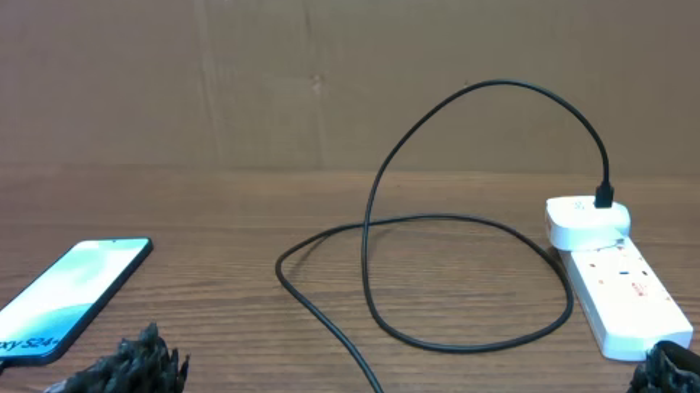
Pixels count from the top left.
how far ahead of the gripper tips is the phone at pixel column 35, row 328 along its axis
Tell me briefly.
The phone at pixel column 35, row 328 is 0.207 metres ahead.

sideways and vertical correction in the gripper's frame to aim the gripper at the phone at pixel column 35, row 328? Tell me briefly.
Go 0.295 metres left and 0.173 metres down.

